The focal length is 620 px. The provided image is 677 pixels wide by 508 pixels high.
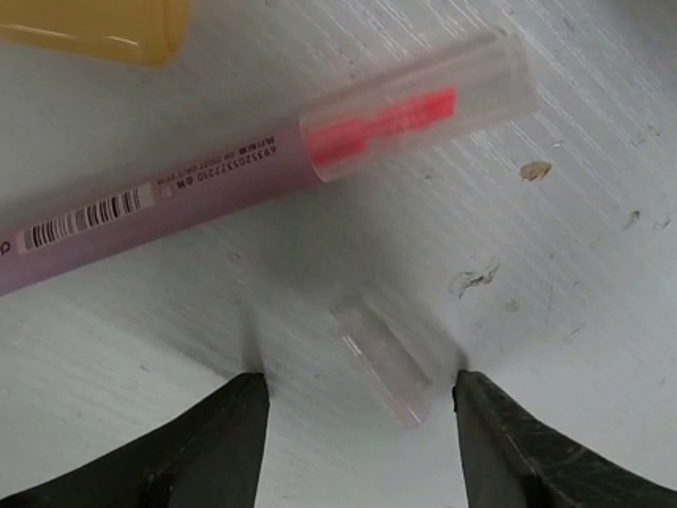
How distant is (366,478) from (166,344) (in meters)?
0.07

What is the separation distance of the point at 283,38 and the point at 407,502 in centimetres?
13.1

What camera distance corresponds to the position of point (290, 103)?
0.359 feet

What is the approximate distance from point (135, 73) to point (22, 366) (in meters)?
0.08

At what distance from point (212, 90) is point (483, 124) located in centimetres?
4.6

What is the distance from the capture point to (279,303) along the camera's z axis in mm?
134

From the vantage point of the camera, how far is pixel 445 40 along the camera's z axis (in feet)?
0.34

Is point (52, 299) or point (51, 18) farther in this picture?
point (52, 299)

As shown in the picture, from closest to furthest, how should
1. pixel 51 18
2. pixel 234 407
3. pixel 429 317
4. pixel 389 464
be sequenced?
pixel 51 18
pixel 234 407
pixel 429 317
pixel 389 464

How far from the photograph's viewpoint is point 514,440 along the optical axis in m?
0.09

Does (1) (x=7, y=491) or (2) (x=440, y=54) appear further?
(1) (x=7, y=491)

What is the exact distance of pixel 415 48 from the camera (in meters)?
0.10

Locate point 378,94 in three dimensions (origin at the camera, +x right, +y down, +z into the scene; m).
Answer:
(0.007, -0.026, 0.105)

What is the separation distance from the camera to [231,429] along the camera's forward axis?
112 millimetres

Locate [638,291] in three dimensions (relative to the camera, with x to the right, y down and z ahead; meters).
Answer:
(0.066, 0.008, 0.131)

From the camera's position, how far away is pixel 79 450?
161 mm

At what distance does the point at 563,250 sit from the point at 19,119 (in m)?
0.10

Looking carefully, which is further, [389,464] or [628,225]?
[389,464]

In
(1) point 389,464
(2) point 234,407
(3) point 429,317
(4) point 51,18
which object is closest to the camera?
(4) point 51,18

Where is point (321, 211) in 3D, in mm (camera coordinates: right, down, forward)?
(-3, -8, 121)

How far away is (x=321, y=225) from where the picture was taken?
0.404 feet

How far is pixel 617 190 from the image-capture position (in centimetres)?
11.8

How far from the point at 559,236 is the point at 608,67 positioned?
34 millimetres
